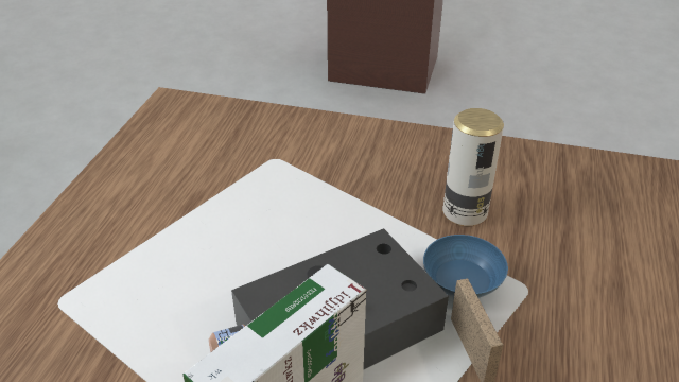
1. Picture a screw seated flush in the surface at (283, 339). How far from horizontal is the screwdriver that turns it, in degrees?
90
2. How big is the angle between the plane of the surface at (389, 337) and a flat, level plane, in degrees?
90
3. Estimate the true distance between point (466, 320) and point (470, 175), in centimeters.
18
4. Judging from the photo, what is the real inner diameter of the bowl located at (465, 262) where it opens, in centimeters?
8
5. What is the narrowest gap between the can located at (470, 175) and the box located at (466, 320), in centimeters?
14
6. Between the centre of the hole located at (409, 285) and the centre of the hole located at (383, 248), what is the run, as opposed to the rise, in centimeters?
6
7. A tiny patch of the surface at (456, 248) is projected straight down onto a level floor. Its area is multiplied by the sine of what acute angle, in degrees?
36
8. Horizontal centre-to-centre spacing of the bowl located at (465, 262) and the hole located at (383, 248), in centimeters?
9
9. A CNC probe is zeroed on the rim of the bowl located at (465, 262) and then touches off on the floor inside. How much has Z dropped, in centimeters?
2
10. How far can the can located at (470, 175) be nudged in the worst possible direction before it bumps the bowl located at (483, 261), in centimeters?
5
